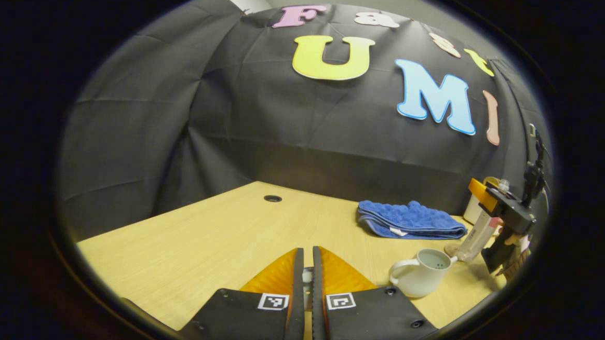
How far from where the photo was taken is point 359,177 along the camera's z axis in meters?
0.584

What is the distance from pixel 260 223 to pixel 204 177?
56.5cm

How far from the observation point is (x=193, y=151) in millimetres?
729

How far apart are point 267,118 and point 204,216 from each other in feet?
1.567

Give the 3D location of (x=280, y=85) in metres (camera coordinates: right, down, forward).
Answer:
(-0.093, -0.396, 0.601)

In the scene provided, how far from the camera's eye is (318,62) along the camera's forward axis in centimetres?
55.5

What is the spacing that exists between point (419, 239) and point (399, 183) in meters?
0.275

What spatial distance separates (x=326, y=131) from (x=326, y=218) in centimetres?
34.8

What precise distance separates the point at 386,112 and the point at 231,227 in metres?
0.632

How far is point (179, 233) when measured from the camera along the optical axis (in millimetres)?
228

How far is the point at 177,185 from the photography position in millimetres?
751

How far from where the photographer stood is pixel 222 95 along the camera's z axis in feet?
2.147

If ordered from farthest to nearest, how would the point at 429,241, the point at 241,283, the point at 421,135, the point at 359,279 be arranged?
the point at 421,135
the point at 429,241
the point at 241,283
the point at 359,279

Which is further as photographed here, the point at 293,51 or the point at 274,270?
the point at 293,51

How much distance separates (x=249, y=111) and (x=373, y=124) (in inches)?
19.66

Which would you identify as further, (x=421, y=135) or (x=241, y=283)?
(x=421, y=135)

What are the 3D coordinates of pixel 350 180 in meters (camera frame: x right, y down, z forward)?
(0.179, 0.043, 0.596)

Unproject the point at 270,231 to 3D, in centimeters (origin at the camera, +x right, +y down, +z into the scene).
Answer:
(-6.7, 14.5, 32.4)

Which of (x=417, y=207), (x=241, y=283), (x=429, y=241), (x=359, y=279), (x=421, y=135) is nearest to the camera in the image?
(x=359, y=279)

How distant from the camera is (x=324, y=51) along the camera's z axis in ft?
1.798

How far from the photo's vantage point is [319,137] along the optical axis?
59.8 centimetres

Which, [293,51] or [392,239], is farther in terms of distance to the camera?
[293,51]

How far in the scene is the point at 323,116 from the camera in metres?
0.584
